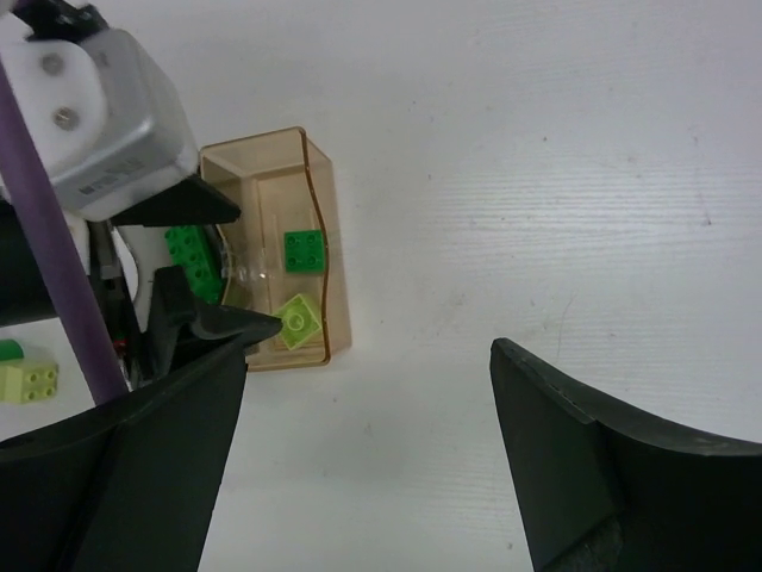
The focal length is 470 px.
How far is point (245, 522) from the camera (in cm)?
38.9
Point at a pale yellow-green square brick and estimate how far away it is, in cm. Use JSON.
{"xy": [30, 381], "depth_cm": 40.5}
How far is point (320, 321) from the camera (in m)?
0.363
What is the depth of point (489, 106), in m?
0.348
